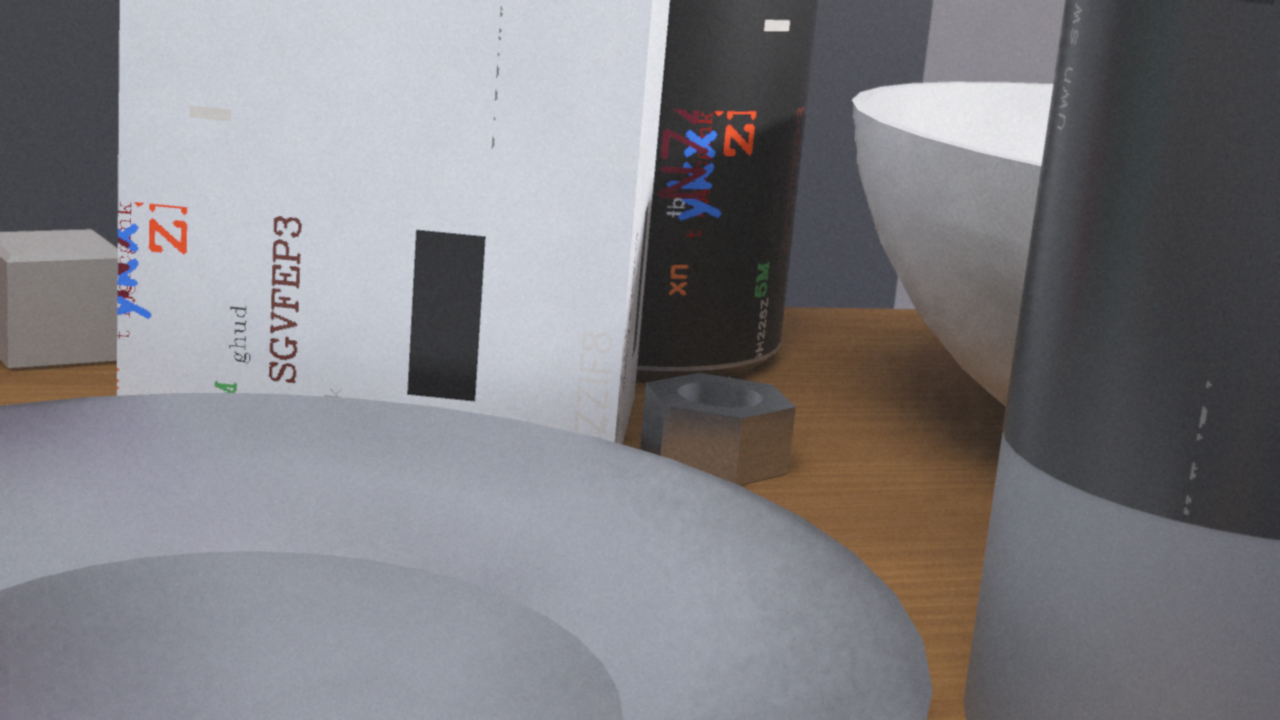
From the viewpoint of this photo, the nut at 719,432 is 32.3 centimetres away.
The camera is separated from the point at 986,631 by 23.2 centimetres.
The distance from the cube at 57,300 to the point at 110,483 is 10.0 centimetres.
Of the point at 632,45 and the cube at 57,300, the camera is closer to the point at 632,45.
